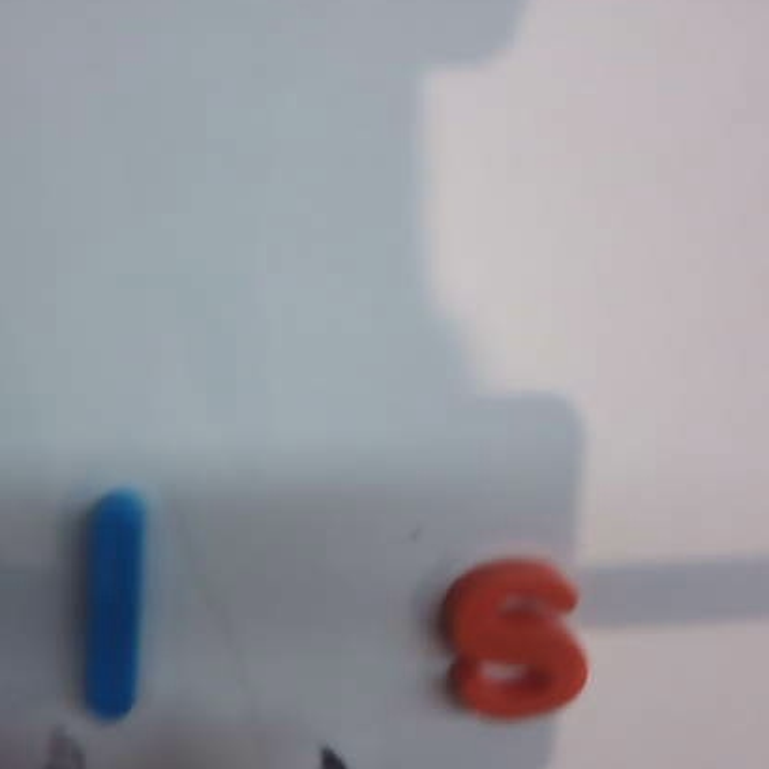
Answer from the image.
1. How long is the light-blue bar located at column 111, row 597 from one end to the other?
3.4 cm.
